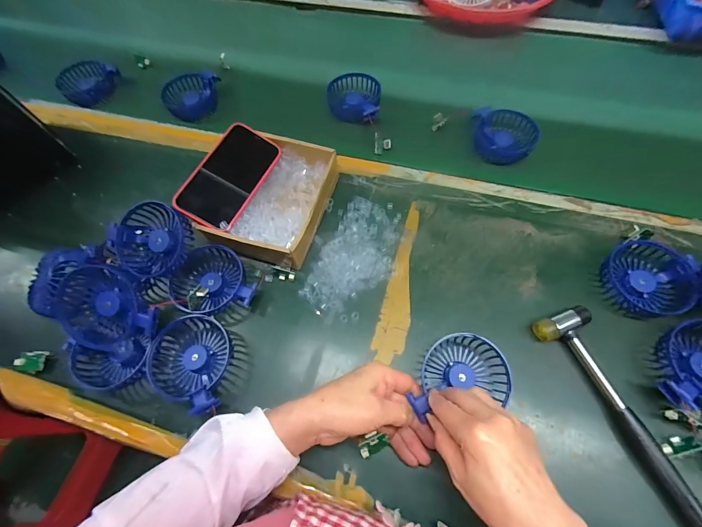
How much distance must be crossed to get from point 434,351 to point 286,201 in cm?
28.0

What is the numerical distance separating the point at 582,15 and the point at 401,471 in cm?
88.3

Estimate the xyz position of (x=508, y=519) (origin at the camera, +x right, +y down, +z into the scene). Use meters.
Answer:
(0.111, 0.180, 0.232)

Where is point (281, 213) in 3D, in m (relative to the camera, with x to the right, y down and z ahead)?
(-0.094, -0.069, 0.451)

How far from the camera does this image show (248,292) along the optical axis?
0.40 metres

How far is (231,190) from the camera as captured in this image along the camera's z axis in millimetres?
426

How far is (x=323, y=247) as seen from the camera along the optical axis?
1.440 feet

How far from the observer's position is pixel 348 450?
34.7 centimetres

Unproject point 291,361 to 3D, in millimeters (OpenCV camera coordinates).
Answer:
(-71, 117, 393)

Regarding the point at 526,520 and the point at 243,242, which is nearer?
the point at 526,520

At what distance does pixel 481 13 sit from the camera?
24.48 inches

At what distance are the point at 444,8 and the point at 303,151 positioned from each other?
0.47m

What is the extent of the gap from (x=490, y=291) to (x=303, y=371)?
0.25 meters

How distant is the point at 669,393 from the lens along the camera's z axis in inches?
13.07

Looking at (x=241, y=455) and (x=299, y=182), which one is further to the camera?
(x=299, y=182)

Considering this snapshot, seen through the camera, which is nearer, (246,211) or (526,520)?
(526,520)

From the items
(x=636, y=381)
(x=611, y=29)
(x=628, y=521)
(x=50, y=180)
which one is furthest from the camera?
(x=611, y=29)

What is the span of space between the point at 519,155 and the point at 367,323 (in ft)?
1.12

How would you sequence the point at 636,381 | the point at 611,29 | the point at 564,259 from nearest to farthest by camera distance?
the point at 636,381 → the point at 564,259 → the point at 611,29

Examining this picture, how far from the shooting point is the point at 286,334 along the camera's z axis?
40.7cm

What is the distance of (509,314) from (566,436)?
0.436 feet

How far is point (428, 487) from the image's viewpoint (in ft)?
1.11

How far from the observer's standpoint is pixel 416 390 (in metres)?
0.35
